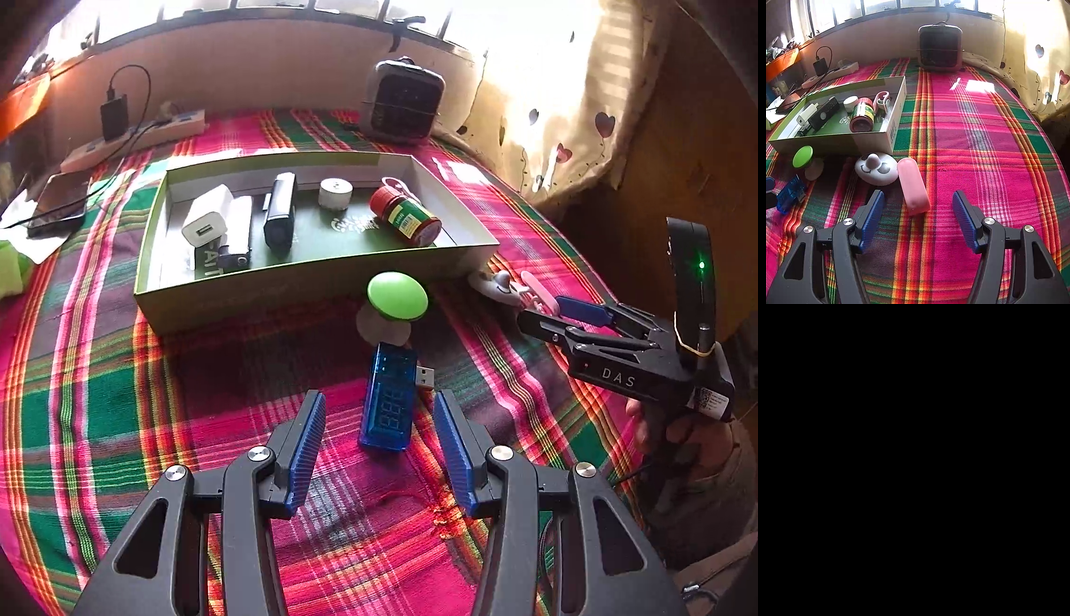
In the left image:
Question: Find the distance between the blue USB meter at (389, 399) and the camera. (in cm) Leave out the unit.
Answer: 13.5

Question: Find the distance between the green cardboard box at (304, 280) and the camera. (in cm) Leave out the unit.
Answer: 15.1

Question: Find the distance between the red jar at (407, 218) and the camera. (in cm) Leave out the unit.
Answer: 20.7

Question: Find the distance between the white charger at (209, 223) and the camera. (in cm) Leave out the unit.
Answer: 16.3

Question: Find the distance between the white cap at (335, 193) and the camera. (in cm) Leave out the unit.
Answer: 21.9

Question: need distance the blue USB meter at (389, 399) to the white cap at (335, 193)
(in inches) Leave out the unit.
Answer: 6.6

